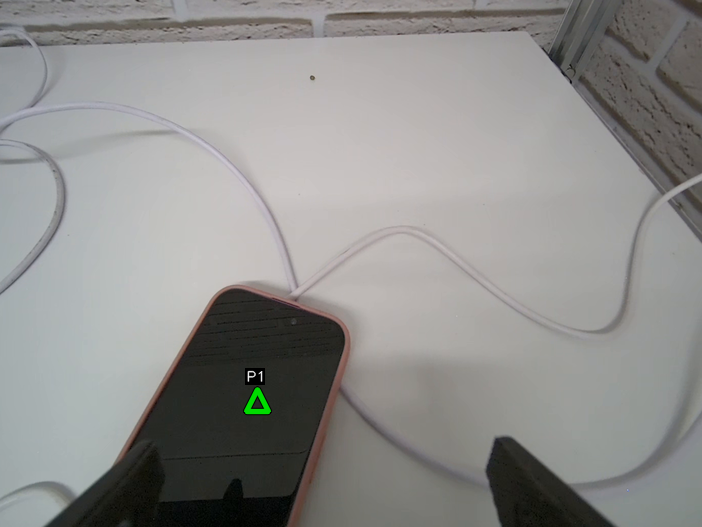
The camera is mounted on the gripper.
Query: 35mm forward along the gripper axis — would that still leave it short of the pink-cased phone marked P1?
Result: Yes.
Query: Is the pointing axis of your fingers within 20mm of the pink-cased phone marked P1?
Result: No.
